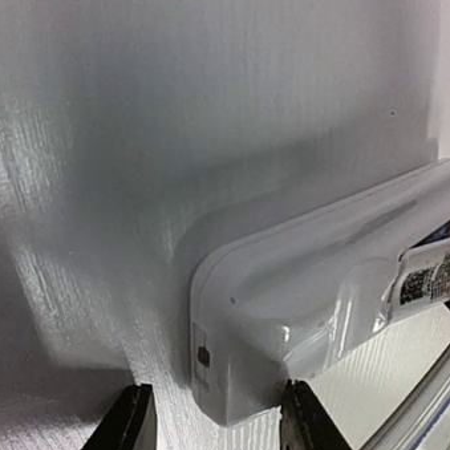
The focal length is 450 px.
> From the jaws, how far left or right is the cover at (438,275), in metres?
0.067 metres right
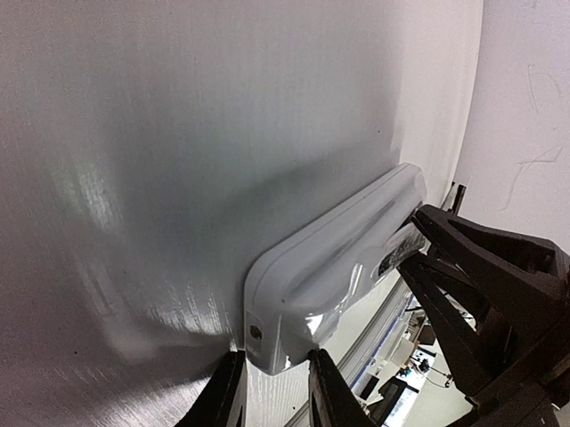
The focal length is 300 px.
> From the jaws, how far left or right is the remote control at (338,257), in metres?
0.020 metres right
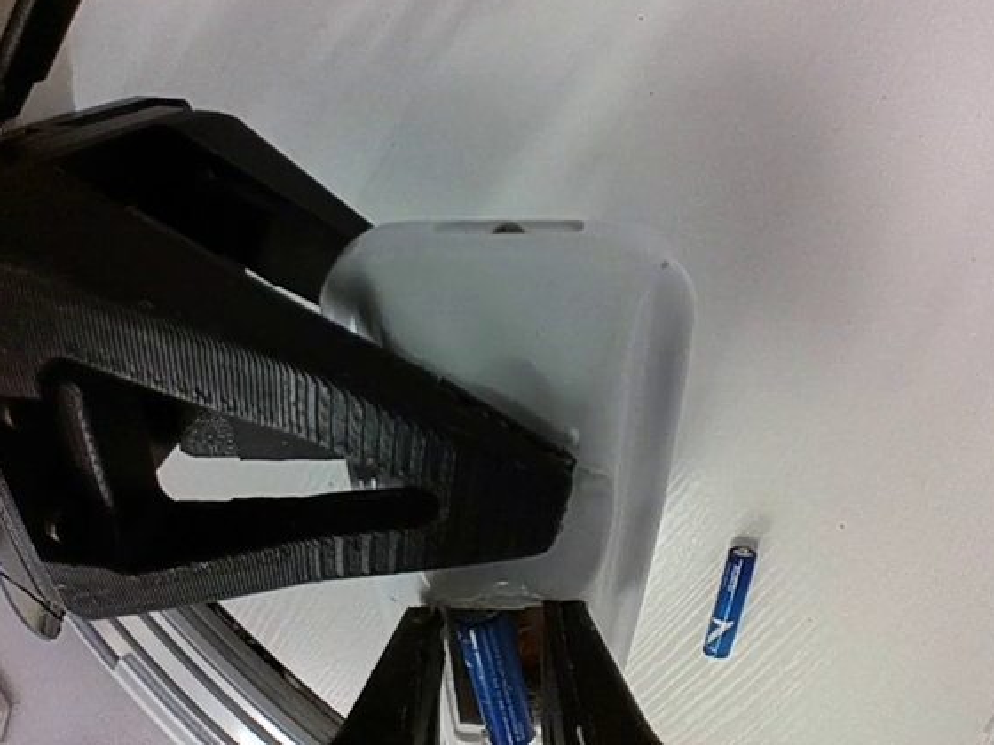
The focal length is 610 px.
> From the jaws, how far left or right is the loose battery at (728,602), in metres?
0.083 metres right
